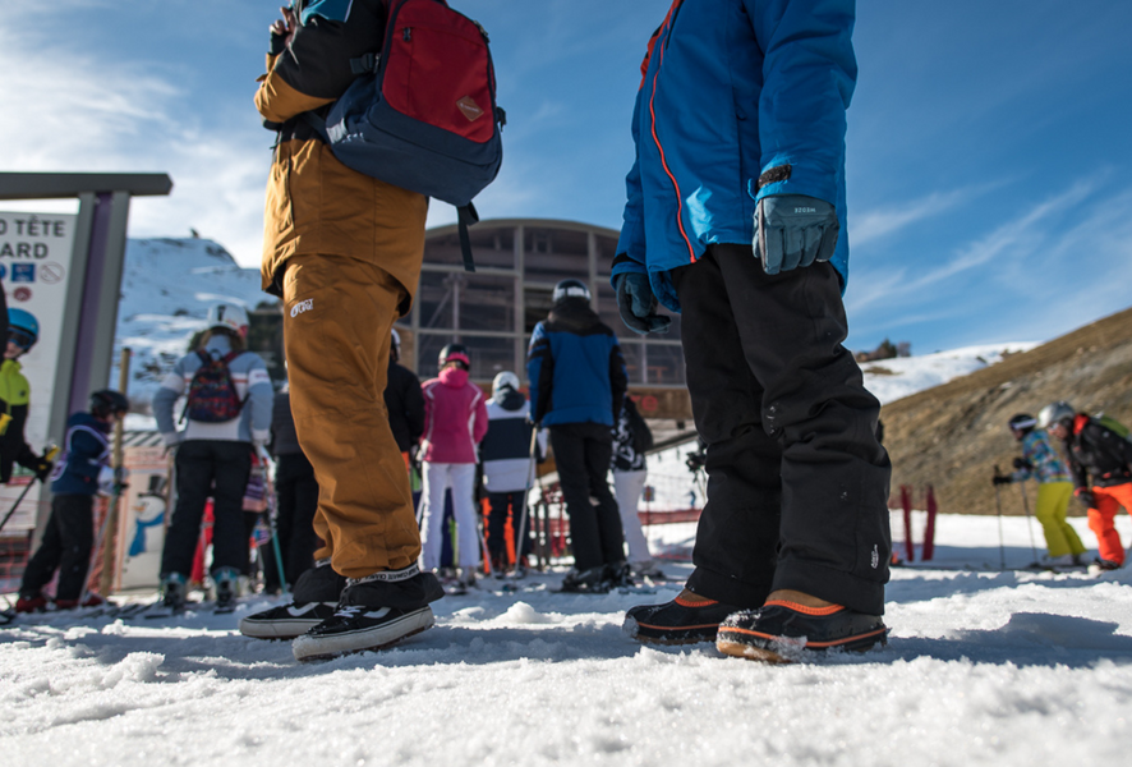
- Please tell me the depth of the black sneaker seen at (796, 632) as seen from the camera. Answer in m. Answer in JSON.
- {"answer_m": 1.41}
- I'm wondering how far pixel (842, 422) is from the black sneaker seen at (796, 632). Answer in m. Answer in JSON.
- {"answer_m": 0.42}
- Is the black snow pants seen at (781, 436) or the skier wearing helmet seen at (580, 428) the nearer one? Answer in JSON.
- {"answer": "black snow pants"}
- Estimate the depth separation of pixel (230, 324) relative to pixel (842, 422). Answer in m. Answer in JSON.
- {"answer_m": 2.59}
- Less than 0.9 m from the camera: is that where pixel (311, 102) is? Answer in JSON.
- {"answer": false}
